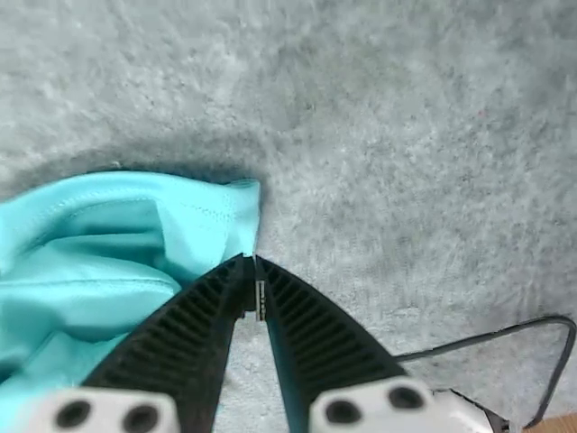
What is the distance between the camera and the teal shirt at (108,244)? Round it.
The z-distance from the camera to the teal shirt at (108,244) is 15 centimetres.

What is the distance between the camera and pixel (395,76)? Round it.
The z-distance from the camera to pixel (395,76) is 13 centimetres.

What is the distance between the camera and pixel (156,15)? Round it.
The z-distance from the camera to pixel (156,15) is 12 centimetres.

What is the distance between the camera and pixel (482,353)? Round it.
The z-distance from the camera to pixel (482,353) is 23 centimetres.

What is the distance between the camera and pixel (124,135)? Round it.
The z-distance from the camera to pixel (124,135) is 14 centimetres.

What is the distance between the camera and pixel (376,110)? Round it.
The z-distance from the camera to pixel (376,110) is 14 centimetres.

